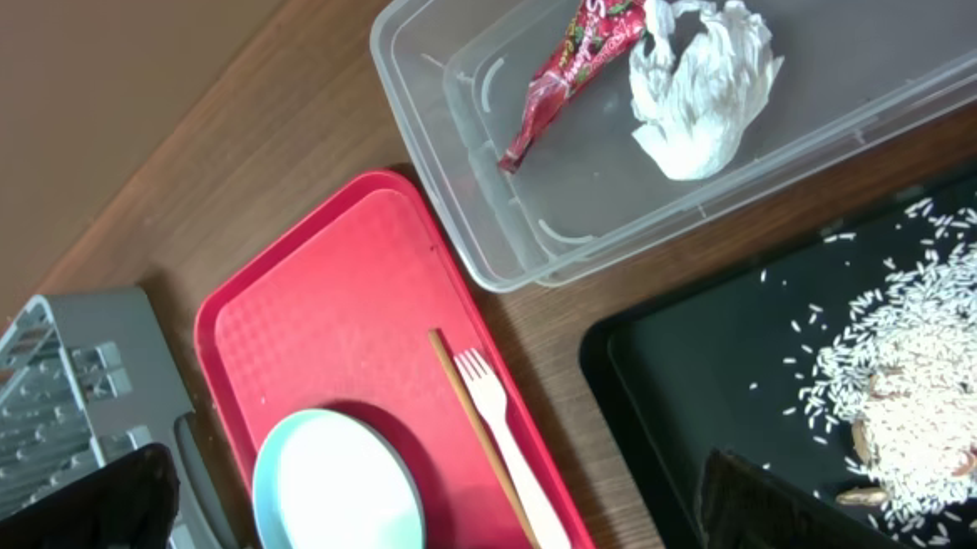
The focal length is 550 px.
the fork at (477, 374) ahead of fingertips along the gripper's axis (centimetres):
27
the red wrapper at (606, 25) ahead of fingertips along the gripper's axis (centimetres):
31
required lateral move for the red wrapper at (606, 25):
right
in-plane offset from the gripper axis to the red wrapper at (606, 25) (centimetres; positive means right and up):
[11, 7]
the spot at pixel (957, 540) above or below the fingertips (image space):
below
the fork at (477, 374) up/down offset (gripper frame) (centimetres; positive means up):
-17
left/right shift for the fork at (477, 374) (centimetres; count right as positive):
3
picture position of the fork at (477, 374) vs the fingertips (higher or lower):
higher
